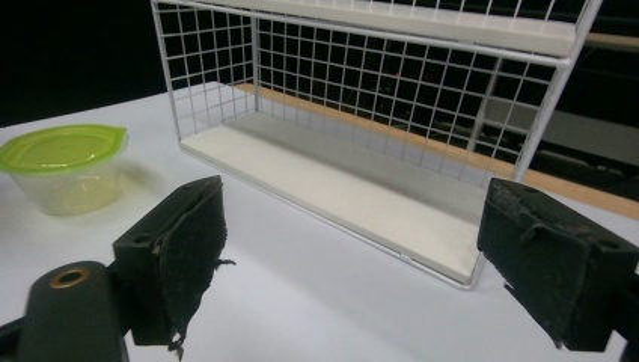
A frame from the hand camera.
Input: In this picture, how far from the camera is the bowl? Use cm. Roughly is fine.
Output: Approximately 30 centimetres
